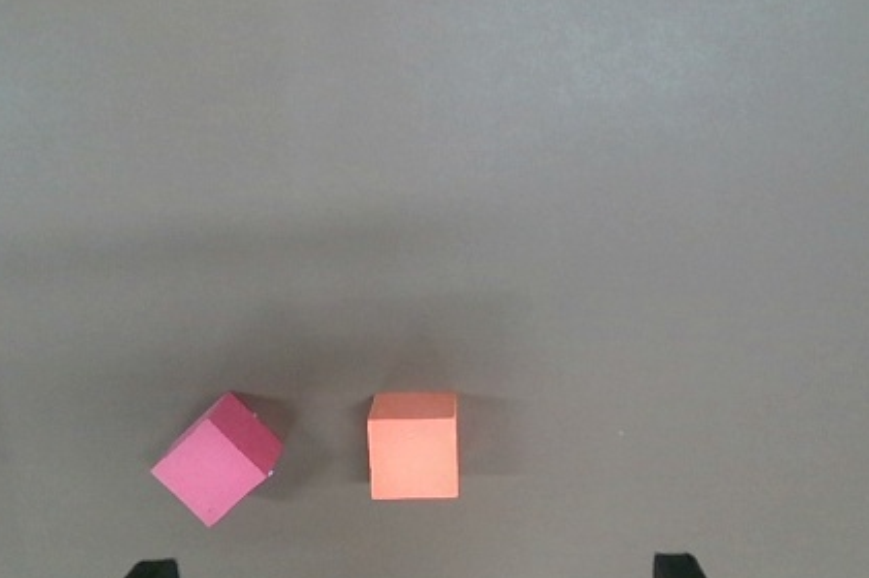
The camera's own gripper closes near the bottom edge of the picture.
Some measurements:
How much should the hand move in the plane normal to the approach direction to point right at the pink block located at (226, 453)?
left by 15.6 centimeters / down by 10.6 centimeters
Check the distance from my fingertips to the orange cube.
39.4 centimeters
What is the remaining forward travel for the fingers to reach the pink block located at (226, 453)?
38.3 centimeters
